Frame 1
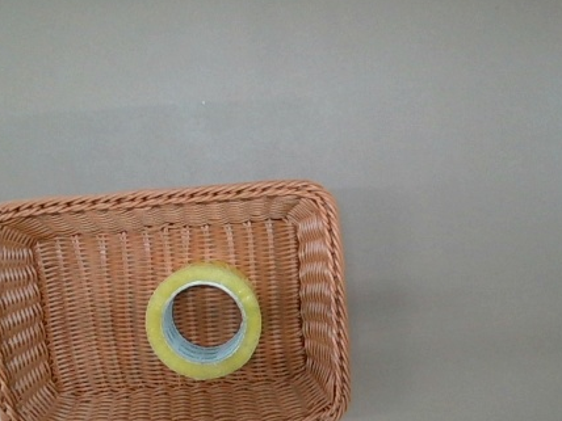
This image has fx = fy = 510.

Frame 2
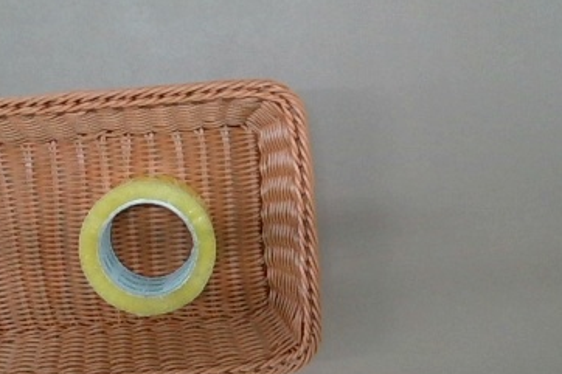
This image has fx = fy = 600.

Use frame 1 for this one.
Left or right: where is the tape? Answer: Left
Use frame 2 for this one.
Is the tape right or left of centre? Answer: Left
